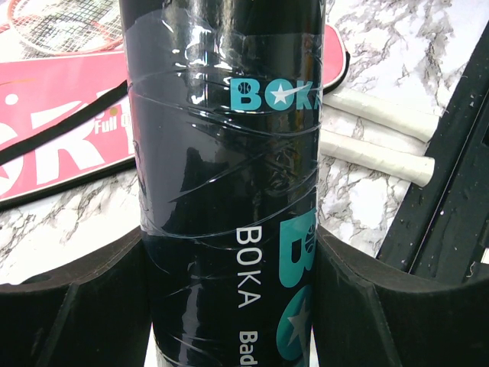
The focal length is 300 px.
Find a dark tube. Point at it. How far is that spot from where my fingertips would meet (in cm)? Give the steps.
Where the fingertips would meet: at (233, 225), depth: about 14.9 cm
Dark tube: at (226, 88), depth: about 7.5 cm
Ahead = object depth - fingertip depth = 7.5 - 14.9 = -7.4 cm
Right of the fingertips: about 0.1 cm
Down from the fingertips: about -4.3 cm
Distance = sqrt(ahead^2 + right^2 + down^2) = sqrt((-7.4)^2 + 0.1^2 + (-4.3)^2) = 8.6 cm
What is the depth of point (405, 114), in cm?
32.3
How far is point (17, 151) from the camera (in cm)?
36.3
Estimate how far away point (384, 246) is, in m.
0.298
